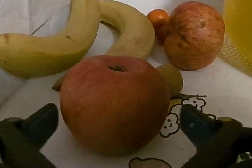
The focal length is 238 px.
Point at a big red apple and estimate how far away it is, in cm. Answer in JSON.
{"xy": [114, 103], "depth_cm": 12.5}
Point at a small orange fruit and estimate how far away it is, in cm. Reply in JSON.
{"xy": [157, 19], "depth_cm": 27.2}
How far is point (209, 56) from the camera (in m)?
0.214
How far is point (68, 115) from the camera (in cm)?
13.2
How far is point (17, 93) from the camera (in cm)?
19.0
